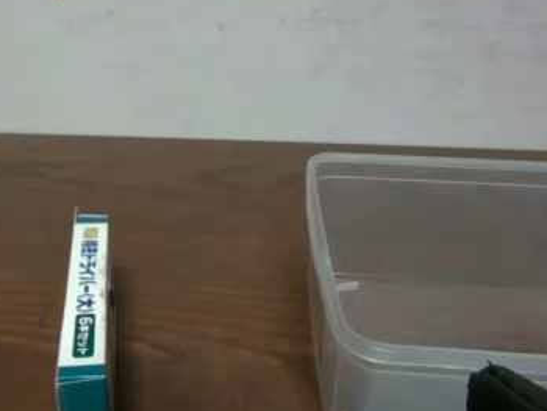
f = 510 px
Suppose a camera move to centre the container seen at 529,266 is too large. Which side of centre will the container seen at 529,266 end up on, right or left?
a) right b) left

b

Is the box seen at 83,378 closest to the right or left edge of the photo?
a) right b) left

b

